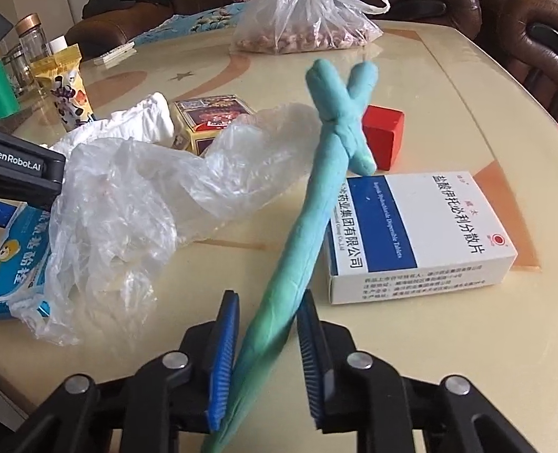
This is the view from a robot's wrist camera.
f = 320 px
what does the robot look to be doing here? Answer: It seems to be picking up or moving an item on a cluttered table.
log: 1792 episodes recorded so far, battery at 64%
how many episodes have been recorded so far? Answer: 1792 episodes have been recorded so far.
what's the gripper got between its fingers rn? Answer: a long teal stick-like object
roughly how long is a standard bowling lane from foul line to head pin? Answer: It's about 18.3 m, or 60 ft.
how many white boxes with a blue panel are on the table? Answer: There is one.
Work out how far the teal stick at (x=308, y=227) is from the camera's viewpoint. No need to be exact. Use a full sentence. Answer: The teal stick at (x=308, y=227) sits 0.12m from the camera.
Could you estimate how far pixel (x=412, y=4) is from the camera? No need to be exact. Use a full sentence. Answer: The picture puts pixel (x=412, y=4) at a depth of 0.79m.
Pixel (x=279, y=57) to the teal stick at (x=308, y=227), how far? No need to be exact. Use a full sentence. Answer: A straight line from pixel (x=279, y=57) to the teal stick at (x=308, y=227) would be 0.36m long.
